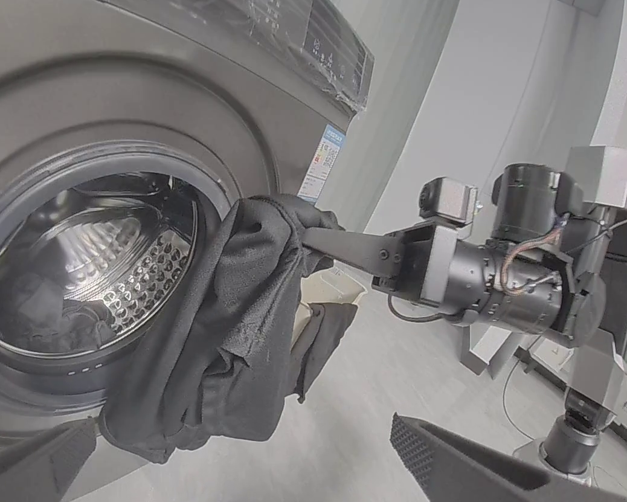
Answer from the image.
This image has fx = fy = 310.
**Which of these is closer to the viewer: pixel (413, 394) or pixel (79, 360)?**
pixel (79, 360)

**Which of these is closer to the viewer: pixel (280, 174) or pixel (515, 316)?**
pixel (515, 316)

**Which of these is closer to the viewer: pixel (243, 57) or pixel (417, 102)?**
pixel (243, 57)

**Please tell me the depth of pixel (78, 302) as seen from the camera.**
437 millimetres

